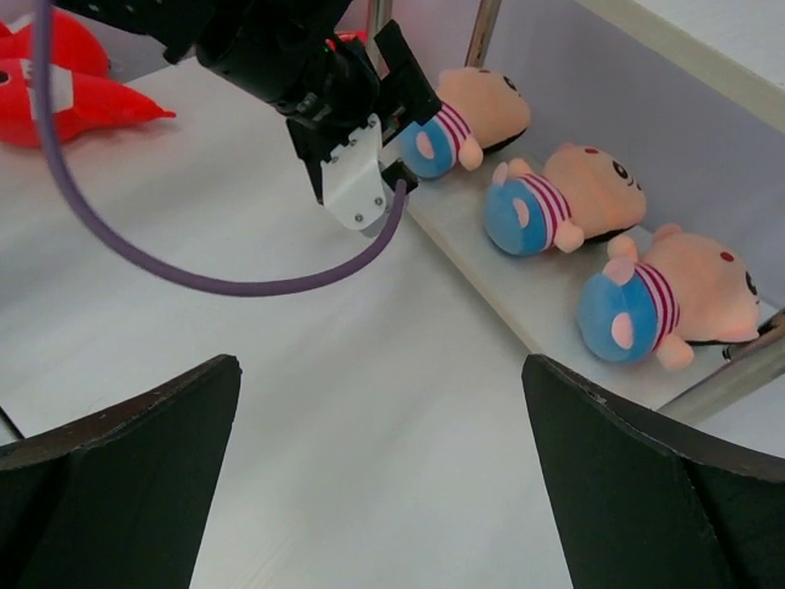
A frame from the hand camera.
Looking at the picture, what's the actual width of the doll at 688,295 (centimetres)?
15.3 centimetres

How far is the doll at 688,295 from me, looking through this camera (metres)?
Roughly 0.421 metres from the viewpoint.

